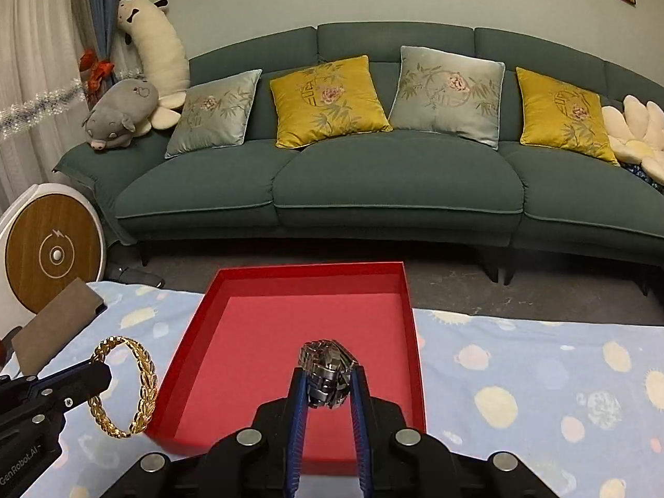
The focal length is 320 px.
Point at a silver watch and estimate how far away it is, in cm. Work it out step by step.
Location: (326, 362)
Opposite edges: (322, 339), (338, 405)
Size in the image = √((338 − 322)² + (405 − 339)²) = 68 px
True size ≈ 3.0 cm
Distance = focal length × true size / size in the image = 320 × 3.0 / 68 = 14.1 cm
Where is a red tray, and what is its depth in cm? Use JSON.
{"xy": [236, 358], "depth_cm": 35.2}
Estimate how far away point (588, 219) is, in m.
0.652
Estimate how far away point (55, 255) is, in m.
0.837
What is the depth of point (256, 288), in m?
0.422
